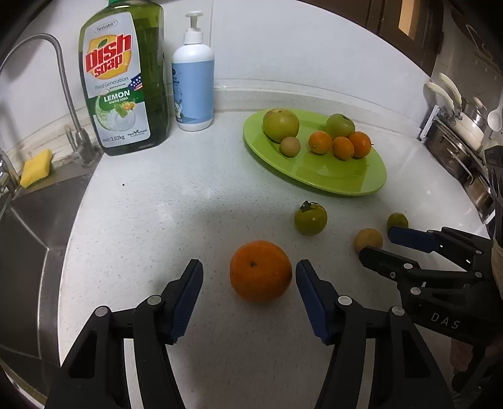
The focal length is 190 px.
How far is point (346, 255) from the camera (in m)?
0.16
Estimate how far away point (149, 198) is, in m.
0.18
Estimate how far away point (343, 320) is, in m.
0.06
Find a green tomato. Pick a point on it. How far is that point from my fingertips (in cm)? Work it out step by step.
Where the fingertips would meet: pixel (248, 264), depth ≈ 13.1 cm
Green tomato: pixel (311, 216), depth ≈ 15.4 cm
Ahead = object depth - fingertip depth = 15.4 - 13.1 = 2.3 cm
Right of the fingertips ≈ 5.2 cm
Down from the fingertips ≈ -3.2 cm
Straight-line distance = sqrt(ahead^2 + right^2 + down^2) = sqrt(2.3^2 + 5.2^2 + (-3.2)^2) = 6.5 cm
